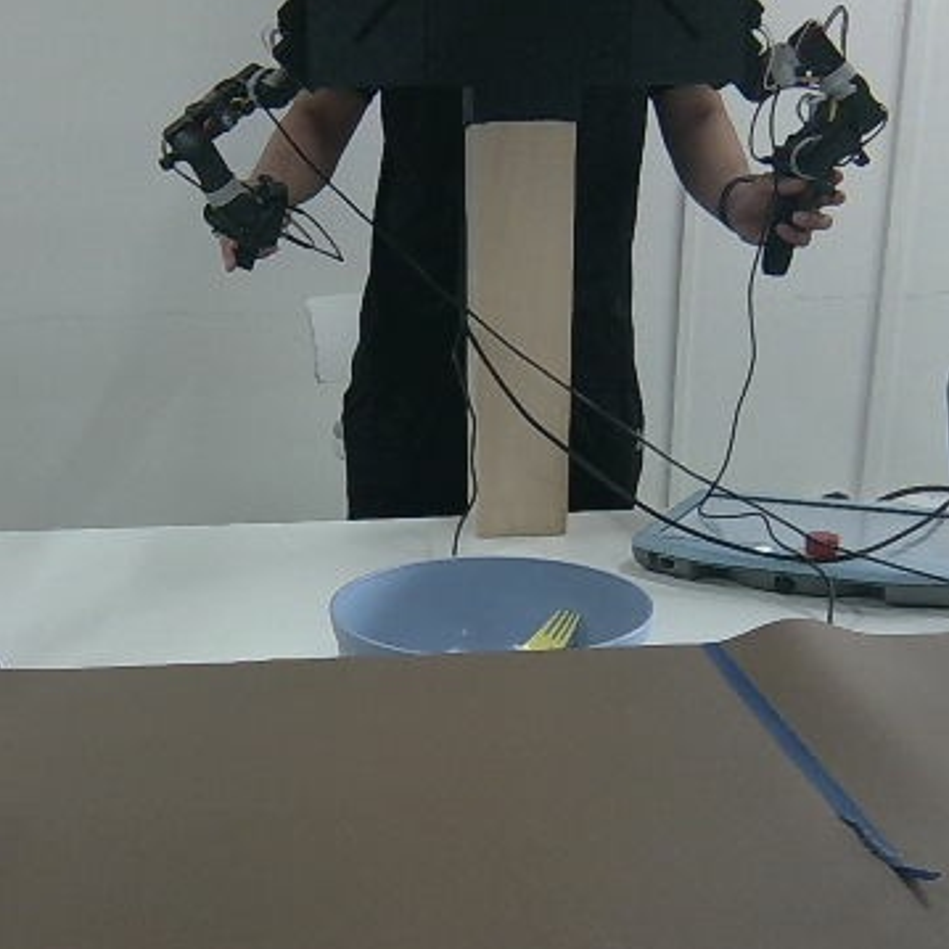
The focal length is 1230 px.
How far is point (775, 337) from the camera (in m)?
2.52
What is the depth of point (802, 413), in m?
2.58
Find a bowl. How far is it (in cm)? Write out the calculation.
Pixel: (477, 601)
Edge pixels: (331, 611), (645, 597)
Apparent size = sqrt((645 - 331)**2 + (611 - 597)**2) = 314 px
Real size ~ 19.5 cm
Depth = focal length * real size / apparent size = 1230 * 19.5 / 314 = 76.4 cm
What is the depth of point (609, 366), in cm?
157.4
